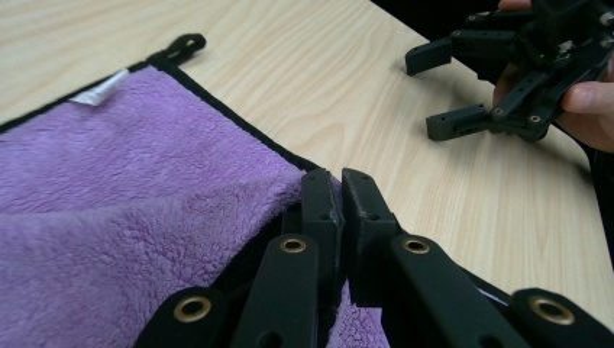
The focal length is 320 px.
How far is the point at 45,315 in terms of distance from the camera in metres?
0.107

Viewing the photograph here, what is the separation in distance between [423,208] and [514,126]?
0.287 ft

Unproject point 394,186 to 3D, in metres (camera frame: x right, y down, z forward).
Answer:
(0.058, 0.008, 0.208)

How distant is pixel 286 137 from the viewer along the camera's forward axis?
0.648 ft

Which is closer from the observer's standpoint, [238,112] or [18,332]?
[18,332]

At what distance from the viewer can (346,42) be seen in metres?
0.291

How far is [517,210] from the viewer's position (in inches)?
9.44

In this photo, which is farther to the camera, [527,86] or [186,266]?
[527,86]

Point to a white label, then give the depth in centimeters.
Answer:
(102, 90), 15.8 centimeters

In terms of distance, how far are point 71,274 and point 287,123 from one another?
0.461 feet

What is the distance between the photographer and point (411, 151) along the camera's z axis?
23.5 centimetres

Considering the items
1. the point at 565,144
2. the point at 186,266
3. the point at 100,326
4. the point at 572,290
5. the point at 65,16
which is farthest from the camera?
the point at 565,144

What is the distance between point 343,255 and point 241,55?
0.182 metres

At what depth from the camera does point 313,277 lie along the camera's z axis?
2.43 inches

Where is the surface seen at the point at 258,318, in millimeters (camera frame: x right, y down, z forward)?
(-8, 24, 51)

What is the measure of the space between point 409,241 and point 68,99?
173 mm

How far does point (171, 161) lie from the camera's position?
0.513 feet

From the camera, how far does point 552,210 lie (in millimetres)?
256
